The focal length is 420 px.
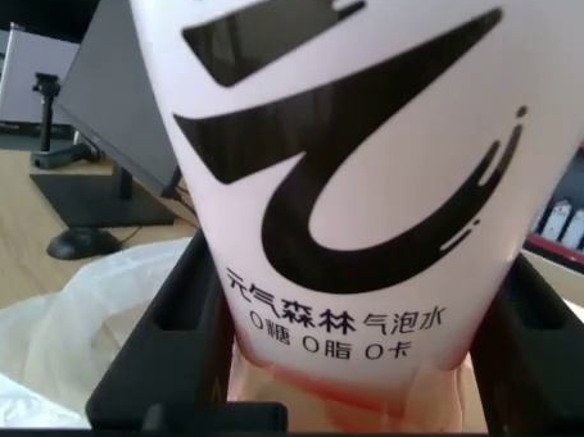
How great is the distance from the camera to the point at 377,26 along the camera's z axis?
4.3cm

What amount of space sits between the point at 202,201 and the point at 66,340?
1.291 ft

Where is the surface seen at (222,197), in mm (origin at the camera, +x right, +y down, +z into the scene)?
(-10, -3, 63)

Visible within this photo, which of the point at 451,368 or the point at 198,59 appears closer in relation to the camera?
the point at 198,59

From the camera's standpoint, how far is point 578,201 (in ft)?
5.967

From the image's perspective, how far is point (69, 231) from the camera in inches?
23.52

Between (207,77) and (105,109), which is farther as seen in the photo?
(105,109)

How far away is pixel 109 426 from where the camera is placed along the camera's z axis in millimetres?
66

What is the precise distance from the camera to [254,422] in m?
0.064

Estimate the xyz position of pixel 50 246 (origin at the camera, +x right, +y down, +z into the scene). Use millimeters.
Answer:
(-320, 38, 577)

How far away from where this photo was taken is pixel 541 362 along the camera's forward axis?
0.231 ft

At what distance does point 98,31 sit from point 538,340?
94.1cm

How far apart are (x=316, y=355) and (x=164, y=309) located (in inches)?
1.27

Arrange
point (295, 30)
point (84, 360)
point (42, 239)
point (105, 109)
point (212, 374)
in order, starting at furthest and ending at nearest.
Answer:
point (105, 109) → point (42, 239) → point (84, 360) → point (212, 374) → point (295, 30)

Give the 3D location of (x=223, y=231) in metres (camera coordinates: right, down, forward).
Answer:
(-0.011, 0.002, 0.068)

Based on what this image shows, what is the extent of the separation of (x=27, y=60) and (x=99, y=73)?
71.2 cm

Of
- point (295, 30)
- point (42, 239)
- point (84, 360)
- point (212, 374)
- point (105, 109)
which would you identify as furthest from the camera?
point (105, 109)

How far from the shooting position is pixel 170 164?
580 millimetres

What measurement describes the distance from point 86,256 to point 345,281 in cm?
60.0

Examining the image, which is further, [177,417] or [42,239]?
[42,239]

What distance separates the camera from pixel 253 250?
0.216ft

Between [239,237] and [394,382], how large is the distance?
43 millimetres

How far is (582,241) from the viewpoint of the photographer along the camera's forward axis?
171.5 cm
